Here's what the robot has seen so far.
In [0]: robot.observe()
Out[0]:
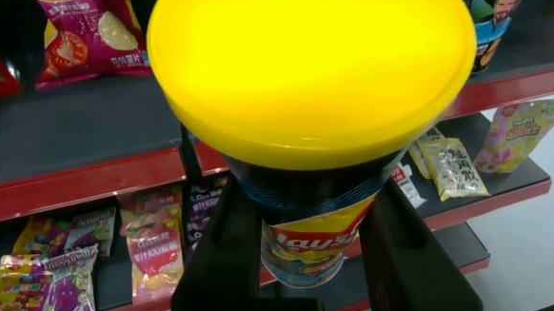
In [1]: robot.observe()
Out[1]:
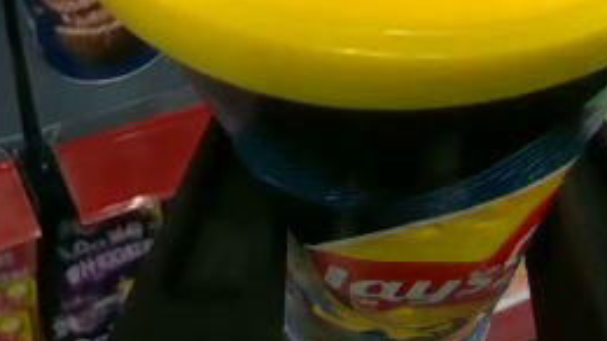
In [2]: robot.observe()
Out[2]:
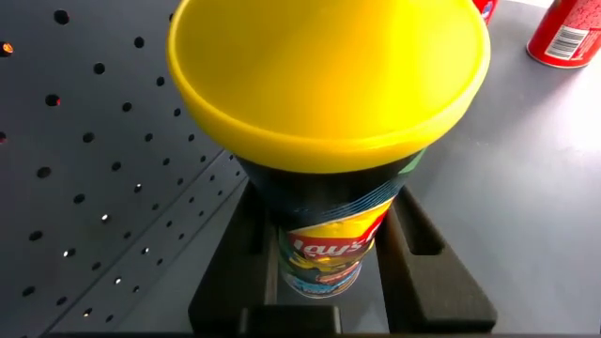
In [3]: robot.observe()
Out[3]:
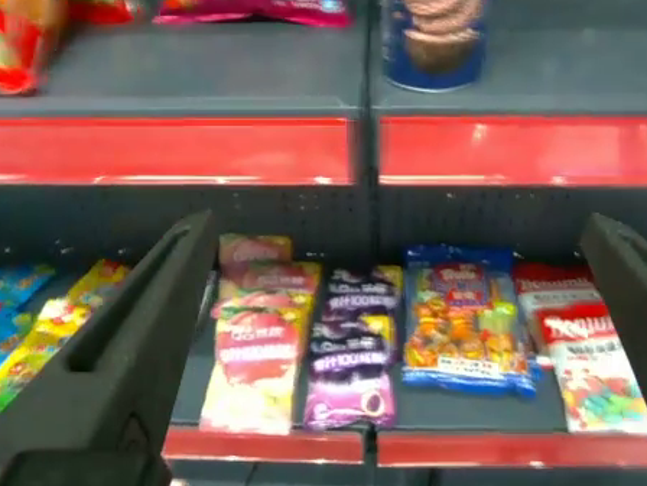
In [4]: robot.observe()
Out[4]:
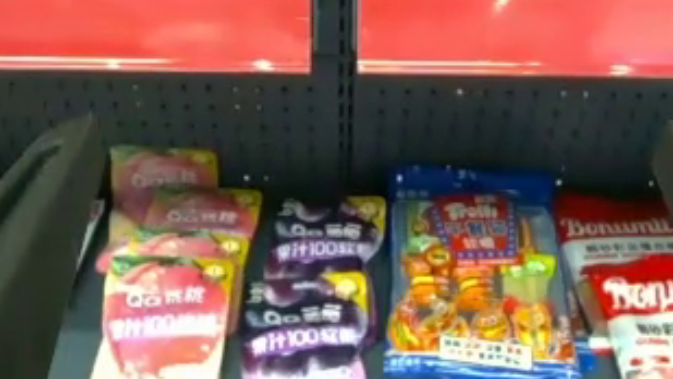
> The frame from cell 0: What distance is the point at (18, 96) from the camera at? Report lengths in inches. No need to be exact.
approx. 17 in
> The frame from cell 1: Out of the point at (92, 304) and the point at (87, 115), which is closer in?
the point at (87, 115)
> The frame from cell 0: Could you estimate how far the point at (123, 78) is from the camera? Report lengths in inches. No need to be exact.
approx. 18 in
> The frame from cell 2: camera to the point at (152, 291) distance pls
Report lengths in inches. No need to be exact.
approx. 10 in
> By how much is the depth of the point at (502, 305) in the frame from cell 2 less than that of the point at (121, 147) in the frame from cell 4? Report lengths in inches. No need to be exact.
20 in
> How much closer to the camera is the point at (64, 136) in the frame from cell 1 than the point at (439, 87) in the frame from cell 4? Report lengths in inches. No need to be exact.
13 in
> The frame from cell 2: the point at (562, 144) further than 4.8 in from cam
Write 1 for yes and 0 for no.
1
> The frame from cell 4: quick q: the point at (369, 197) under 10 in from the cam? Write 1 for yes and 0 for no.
0
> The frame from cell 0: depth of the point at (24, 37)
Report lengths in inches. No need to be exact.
approx. 19 in
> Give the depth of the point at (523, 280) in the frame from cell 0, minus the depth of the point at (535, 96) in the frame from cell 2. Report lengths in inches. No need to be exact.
31 in
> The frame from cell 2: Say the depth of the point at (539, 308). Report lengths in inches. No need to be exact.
approx. 8 in
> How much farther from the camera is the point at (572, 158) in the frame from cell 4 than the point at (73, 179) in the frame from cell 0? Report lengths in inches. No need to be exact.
15 in
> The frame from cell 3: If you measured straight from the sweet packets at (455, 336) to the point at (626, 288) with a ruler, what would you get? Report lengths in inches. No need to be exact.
approx. 20 in
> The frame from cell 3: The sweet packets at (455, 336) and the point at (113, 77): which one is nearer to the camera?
the point at (113, 77)
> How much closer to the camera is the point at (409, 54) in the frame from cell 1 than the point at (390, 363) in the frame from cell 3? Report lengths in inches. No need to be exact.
22 in
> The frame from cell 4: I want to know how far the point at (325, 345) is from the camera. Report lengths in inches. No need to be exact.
approx. 24 in
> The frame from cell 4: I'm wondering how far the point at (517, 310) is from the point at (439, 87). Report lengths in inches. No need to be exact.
approx. 8 in
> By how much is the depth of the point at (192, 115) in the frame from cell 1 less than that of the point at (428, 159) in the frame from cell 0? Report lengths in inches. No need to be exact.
19 in
